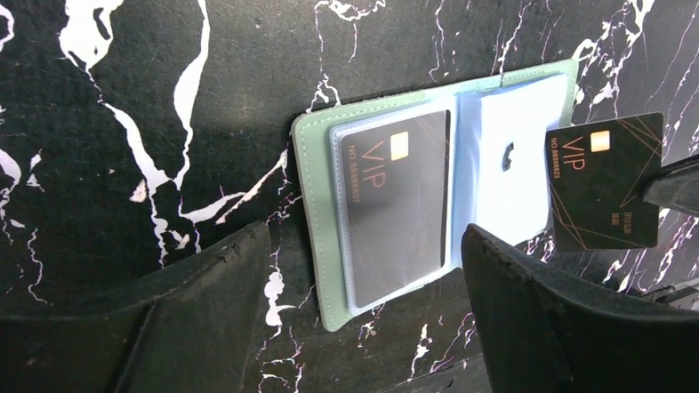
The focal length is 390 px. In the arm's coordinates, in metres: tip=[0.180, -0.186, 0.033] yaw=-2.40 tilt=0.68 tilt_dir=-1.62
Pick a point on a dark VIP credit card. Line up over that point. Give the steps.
Dark VIP credit card: pixel (603, 154)
Where the gripper would land: (349, 216)
Error right in the image ≈ 0.138 m
Error up in the image ≈ 0.010 m
Image right, in the arm's axes = (cos(yaw), sin(yaw)) = (cos(-2.40), sin(-2.40)) = (-0.737, -0.675)
Image up, in the arm's axes = (-sin(yaw), cos(yaw)) = (0.675, -0.737)
Move = error right × image right + error up × image up = 0.138 × (-0.737, -0.675) + 0.010 × (0.675, -0.737) = (-0.095, -0.101) m
Target = tip + move = (0.180, -0.186) + (-0.095, -0.101) = (0.085, -0.287) m
Distance to move = √((-0.095)² + (-0.101)²) = 0.139 m
Lined up to begin with (within 0.02 m)? 0.139 ≥ 0.02, so no
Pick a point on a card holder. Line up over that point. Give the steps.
Card holder: pixel (414, 120)
Where the gripper would land: (349, 216)
Error right in the image ≈ 0.030 m
Error up in the image ≈ 0.037 m
Image right, in the arm's axes = (cos(yaw), sin(yaw)) = (cos(-2.40), sin(-2.40)) = (-0.737, -0.675)
Image up, in the arm's axes = (-sin(yaw), cos(yaw)) = (0.675, -0.737)
Move = error right × image right + error up × image up = 0.030 × (-0.737, -0.675) + 0.037 × (0.675, -0.737) = (0.003, -0.048) m
Target = tip + move = (0.180, -0.186) + (0.003, -0.048) = (0.183, -0.234) m
Distance to move = √(0.003² + (-0.048)²) = 0.048 m
Lined up to begin with (within 0.02 m)? 0.048 ≥ 0.02, so no
